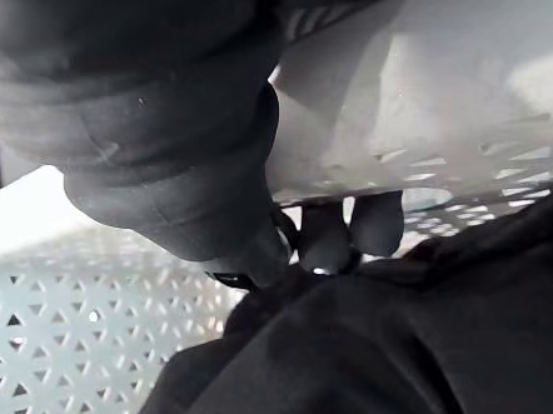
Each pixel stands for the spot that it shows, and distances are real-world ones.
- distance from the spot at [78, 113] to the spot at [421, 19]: 2.1 inches
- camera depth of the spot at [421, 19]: 2.5 inches
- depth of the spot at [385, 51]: 2.7 inches
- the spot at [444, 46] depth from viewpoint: 2.6 inches
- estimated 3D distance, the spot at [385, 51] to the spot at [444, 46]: 0.4 inches
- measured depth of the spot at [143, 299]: 7.9 inches
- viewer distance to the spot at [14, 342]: 6.1 inches
